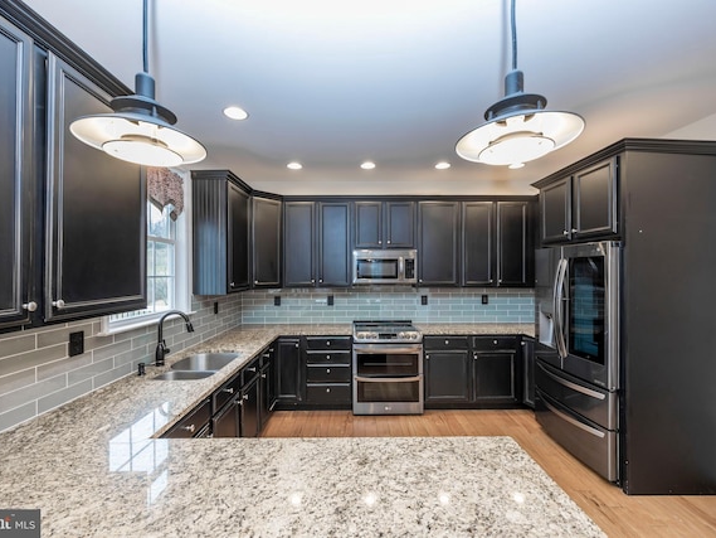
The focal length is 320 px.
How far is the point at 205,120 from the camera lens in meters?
2.30

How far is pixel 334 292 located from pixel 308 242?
0.72m

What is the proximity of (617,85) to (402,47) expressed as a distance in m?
1.37

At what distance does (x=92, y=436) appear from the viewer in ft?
4.20

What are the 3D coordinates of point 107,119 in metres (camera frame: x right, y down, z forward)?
(-0.74, -0.44, 0.94)

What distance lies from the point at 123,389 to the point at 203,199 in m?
1.80

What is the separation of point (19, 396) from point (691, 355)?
148 inches

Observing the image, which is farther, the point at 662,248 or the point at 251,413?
the point at 251,413

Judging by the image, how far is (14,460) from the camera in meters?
1.11

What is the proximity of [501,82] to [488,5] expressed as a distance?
61cm

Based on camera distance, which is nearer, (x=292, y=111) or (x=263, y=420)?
(x=292, y=111)

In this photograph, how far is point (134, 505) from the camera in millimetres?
865

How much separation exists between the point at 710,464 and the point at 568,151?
102 inches

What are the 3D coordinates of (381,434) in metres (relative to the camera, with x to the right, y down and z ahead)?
(0.22, 1.53, 2.98)

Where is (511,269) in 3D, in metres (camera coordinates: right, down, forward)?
(1.80, 0.00, 3.78)

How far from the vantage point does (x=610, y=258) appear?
7.10 ft

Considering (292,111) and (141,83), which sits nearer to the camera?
(141,83)

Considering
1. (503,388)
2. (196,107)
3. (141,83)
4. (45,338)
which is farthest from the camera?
(503,388)

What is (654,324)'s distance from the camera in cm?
213

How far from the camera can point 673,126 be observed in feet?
8.15

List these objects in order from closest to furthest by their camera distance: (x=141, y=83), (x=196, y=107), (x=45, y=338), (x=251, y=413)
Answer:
(x=141, y=83), (x=45, y=338), (x=196, y=107), (x=251, y=413)

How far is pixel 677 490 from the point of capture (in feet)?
7.01

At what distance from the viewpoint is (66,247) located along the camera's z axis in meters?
1.12
